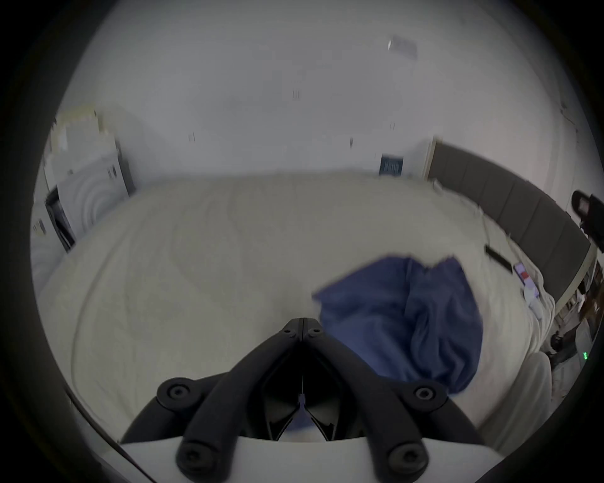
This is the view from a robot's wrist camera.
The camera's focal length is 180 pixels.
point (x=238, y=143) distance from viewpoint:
907 mm
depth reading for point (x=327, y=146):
965 mm
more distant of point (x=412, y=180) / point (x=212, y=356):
point (x=412, y=180)
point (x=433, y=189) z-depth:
787 mm
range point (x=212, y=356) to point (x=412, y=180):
1171 mm
